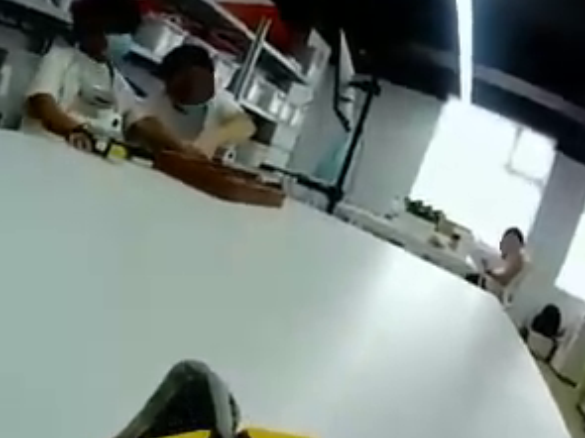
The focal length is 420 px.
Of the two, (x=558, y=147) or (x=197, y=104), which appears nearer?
(x=197, y=104)

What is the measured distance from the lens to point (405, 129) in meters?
5.639

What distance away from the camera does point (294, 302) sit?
45.4cm

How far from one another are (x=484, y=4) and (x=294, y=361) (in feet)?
12.955

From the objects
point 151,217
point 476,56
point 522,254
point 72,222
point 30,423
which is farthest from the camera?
point 476,56

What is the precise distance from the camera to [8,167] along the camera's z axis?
49.7 cm

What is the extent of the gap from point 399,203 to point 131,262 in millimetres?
3455

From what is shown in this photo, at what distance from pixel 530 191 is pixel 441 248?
3039 mm

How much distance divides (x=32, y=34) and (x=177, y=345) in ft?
8.963

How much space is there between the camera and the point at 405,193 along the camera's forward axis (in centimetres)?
558.4

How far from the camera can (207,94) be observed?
1.519 meters

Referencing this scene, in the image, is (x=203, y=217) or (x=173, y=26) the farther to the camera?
(x=173, y=26)

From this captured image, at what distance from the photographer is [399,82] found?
18.312ft

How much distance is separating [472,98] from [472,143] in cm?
61.8

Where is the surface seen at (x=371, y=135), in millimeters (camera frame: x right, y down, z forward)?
(1134, -1166, 5772)

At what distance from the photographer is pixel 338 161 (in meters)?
1.969

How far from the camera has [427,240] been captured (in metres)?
3.078

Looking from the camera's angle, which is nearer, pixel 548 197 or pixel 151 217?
pixel 151 217

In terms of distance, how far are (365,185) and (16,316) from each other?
224.82 inches

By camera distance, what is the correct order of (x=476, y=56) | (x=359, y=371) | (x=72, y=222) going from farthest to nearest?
(x=476, y=56) → (x=72, y=222) → (x=359, y=371)

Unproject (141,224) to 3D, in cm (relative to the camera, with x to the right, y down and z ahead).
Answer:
(-18.8, 0.6, 50.1)

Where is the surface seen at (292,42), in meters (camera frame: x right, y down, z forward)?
(0.058, -2.090, 4.684)

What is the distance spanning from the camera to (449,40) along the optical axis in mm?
4078
